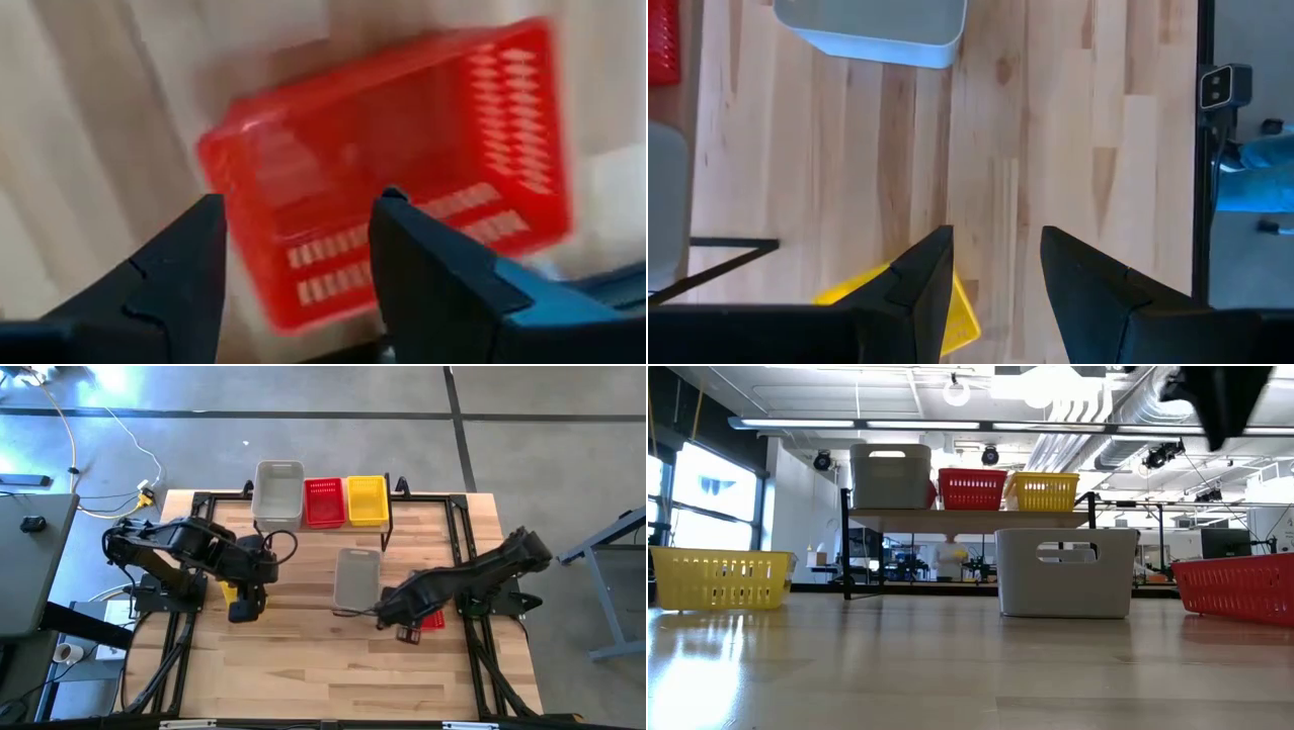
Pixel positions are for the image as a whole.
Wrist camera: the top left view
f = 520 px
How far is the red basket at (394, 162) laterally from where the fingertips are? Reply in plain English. 6.8 cm right, approximately.
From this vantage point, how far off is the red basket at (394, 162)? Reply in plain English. About 28.3 cm.
